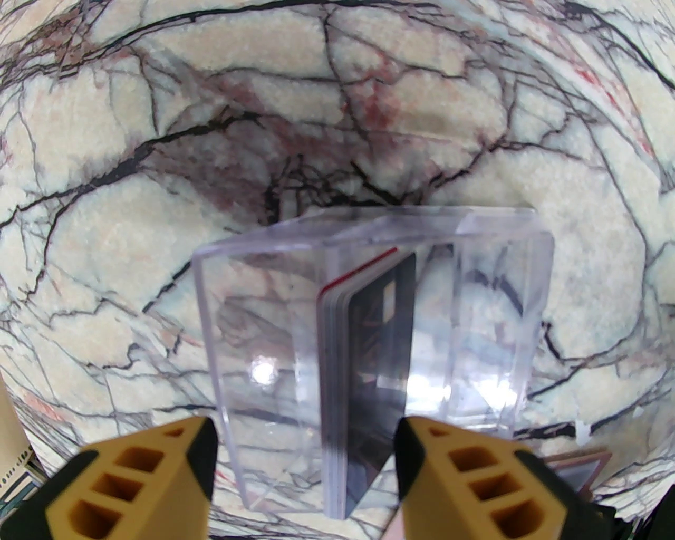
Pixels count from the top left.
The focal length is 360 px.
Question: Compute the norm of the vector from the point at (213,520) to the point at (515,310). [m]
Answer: 0.255 metres

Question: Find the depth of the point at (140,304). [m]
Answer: 0.167 metres

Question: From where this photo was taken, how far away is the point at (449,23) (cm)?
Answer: 11.1 centimetres

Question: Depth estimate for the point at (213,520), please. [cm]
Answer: 20.6 centimetres

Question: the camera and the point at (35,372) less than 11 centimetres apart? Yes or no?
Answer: no

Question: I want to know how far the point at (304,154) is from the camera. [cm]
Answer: 13.6 centimetres

